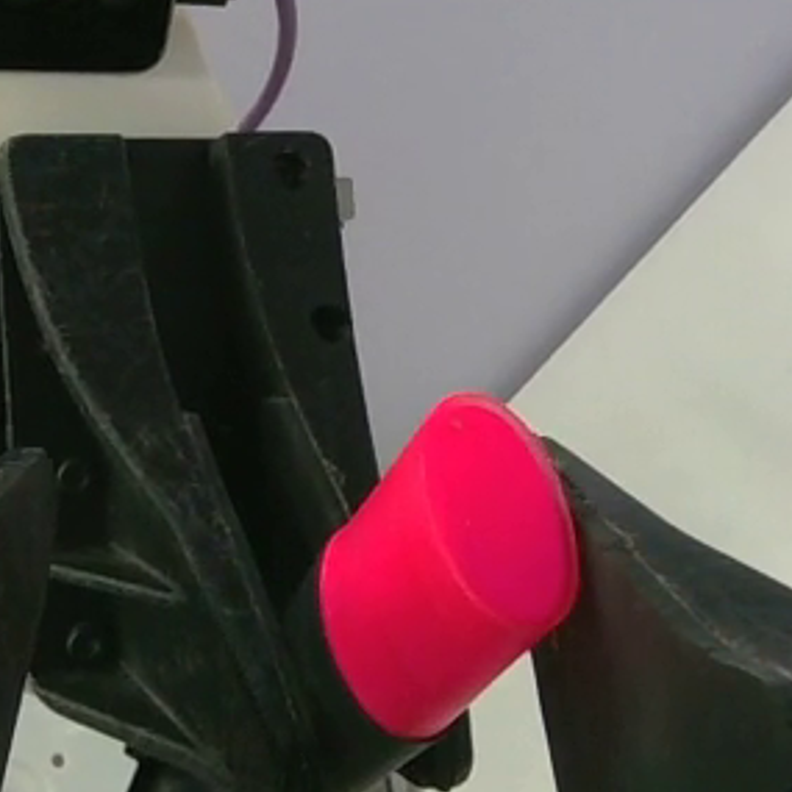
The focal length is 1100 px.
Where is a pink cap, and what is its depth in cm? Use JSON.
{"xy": [454, 571], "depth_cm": 10.5}
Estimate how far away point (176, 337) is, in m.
0.197
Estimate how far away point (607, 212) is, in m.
0.754
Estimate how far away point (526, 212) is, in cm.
75.0
